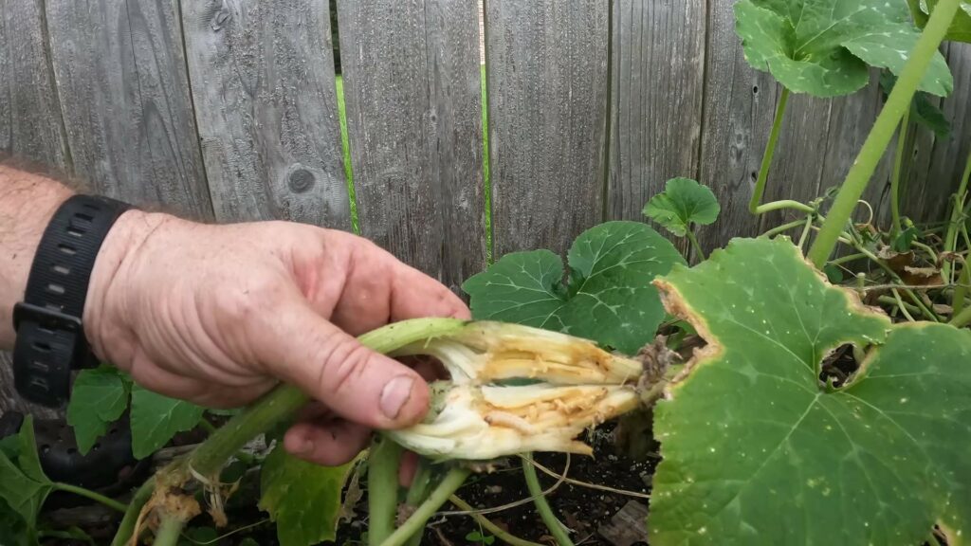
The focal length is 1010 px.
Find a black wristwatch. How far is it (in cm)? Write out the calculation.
Position in the image: (61, 300)
Endpoints: (33, 401), (87, 195)
Apparent span = √((87 - 33)² + (401 - 195)²) = 213 px
Real span ≈ 7.2 cm
Depth = focal length · real span / apparent span = 1010 · 7.2 / 213 = 34.1 cm
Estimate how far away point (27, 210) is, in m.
0.36
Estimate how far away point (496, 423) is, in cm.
31.6
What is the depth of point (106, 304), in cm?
34.2
